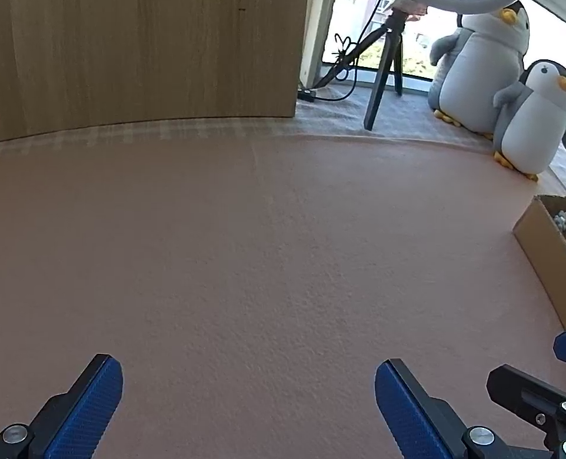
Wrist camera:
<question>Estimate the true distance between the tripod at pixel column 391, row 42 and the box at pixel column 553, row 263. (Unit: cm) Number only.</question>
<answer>37.9</answer>
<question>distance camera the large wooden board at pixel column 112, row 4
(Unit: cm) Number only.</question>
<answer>34.3</answer>
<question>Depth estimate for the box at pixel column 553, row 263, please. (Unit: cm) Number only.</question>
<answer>34.6</answer>
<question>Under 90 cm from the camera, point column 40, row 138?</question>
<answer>yes</answer>
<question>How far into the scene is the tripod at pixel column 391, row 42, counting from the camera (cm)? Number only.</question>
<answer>48.0</answer>
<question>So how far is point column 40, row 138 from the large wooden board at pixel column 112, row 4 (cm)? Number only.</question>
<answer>20.4</answer>
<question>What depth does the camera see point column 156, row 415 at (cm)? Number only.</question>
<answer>21.3</answer>
